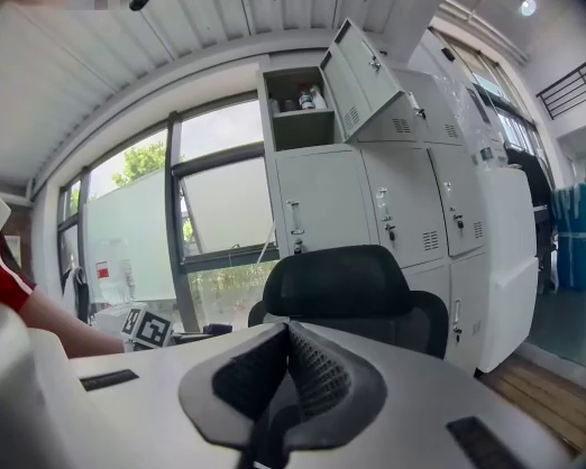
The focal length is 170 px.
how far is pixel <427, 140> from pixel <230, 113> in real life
~1.64 m

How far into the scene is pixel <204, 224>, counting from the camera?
~1.36 m

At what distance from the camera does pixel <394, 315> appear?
~0.35 m

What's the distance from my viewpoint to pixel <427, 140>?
~0.56 m

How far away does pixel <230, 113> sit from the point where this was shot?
~1.41 m

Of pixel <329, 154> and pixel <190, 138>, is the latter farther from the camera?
yes

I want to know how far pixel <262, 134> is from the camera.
~1.37 m

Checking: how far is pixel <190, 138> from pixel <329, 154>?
~1.59 m

